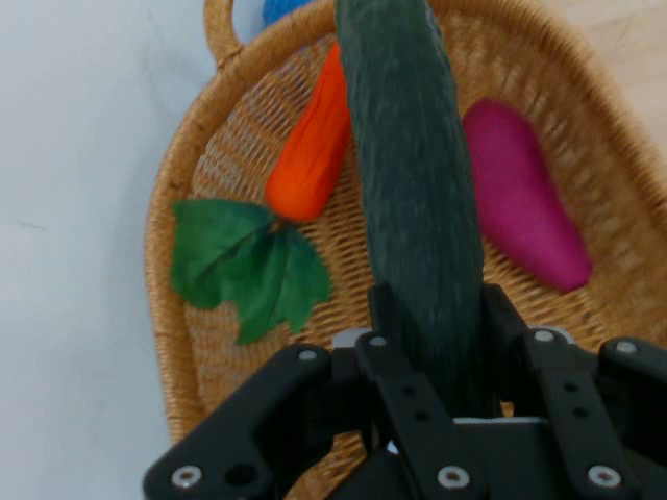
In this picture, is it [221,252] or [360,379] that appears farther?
[221,252]

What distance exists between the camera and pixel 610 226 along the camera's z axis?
310 mm

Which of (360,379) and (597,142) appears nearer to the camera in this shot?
(360,379)

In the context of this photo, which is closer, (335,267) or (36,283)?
(335,267)

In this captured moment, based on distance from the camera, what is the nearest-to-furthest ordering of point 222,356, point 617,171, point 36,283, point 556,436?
1. point 556,436
2. point 617,171
3. point 222,356
4. point 36,283

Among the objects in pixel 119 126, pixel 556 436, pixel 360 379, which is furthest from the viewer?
pixel 119 126

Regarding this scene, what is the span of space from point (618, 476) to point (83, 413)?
0.41 m

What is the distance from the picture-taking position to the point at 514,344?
6.01 inches

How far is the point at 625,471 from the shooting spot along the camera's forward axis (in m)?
0.09

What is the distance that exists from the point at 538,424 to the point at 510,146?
0.24 metres

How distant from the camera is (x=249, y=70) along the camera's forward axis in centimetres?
40.0

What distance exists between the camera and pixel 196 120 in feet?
1.29

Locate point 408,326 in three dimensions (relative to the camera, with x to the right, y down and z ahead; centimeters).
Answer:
(2.0, 2.1, 17.3)

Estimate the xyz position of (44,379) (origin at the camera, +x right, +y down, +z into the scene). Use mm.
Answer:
(-194, 88, 427)

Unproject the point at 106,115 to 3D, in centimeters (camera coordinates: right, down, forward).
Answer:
(-17.3, -10.2, 48.4)

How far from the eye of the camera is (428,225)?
17.6cm

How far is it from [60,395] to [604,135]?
369 mm

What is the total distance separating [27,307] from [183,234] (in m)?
0.13

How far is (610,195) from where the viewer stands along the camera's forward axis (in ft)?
1.00

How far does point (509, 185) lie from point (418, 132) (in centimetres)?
15.8

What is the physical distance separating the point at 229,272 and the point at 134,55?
0.22m

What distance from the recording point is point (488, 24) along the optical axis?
1.117ft

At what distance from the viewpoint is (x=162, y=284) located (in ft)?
1.23
